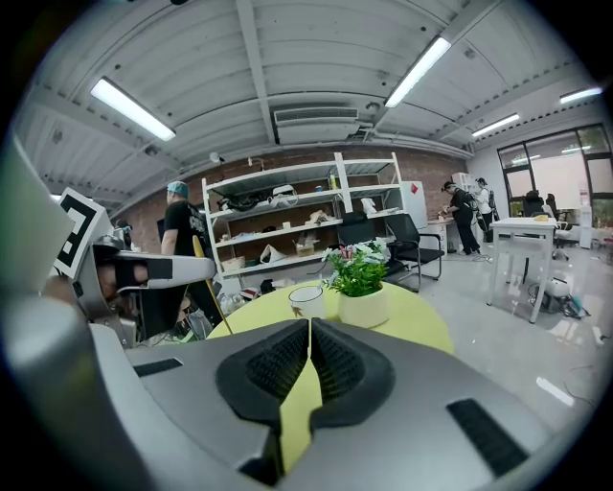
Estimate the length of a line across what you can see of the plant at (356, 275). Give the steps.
Physical span ≈ 12.3 cm
Endpoints: (352, 246), (360, 295)
Span in the image = √((360 - 352)² + (295 - 246)²) = 50 px
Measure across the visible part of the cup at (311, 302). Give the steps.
Physical span ≈ 7.6 cm
Endpoints: (290, 305), (323, 301)
Span in the image = √((323 - 290)² + (305 - 301)²) = 33 px
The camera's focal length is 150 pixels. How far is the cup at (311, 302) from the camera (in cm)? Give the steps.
Depth = focal length × physical span / span in the image = 150 × 7.6 / 33 = 34.5 cm
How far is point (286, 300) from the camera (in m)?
0.533
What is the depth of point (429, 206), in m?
3.122
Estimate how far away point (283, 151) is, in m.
2.601
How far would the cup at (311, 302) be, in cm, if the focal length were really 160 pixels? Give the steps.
Depth = focal length × physical span / span in the image = 160 × 7.6 / 33 = 36.8 cm
